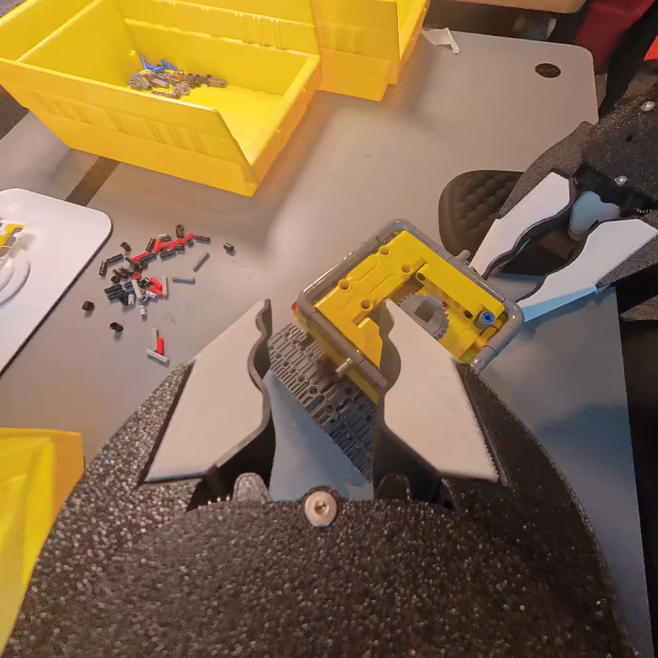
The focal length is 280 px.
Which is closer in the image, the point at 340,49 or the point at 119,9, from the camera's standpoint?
the point at 340,49

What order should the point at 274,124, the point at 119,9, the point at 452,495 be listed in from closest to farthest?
the point at 452,495, the point at 274,124, the point at 119,9

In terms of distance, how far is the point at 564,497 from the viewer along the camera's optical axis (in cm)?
5.8

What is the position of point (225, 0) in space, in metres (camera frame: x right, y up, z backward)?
(-0.123, 0.386, -0.331)

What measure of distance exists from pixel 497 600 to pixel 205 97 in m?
0.550

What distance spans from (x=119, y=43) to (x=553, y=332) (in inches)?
25.46

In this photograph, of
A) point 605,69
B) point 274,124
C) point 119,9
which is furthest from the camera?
point 605,69

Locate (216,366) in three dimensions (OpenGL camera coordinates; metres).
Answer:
(-0.037, -0.012, -0.091)

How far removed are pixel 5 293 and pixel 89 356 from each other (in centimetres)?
11.6

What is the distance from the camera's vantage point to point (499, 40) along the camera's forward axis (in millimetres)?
444

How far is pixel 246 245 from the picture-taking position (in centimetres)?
30.7

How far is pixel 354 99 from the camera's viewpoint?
1.306 feet

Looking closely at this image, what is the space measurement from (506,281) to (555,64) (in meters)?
0.403

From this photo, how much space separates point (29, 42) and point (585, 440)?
0.679 m

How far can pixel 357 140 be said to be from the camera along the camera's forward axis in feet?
1.202

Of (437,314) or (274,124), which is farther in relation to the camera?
(274,124)

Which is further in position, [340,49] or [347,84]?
[347,84]

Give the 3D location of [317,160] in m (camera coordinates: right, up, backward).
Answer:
(-0.016, 0.213, -0.355)

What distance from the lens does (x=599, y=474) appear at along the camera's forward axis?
0.219 meters

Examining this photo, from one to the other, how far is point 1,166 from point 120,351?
1.079 feet

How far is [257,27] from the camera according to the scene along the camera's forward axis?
340 mm

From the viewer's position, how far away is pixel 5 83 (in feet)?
0.953

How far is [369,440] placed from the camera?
17.9cm
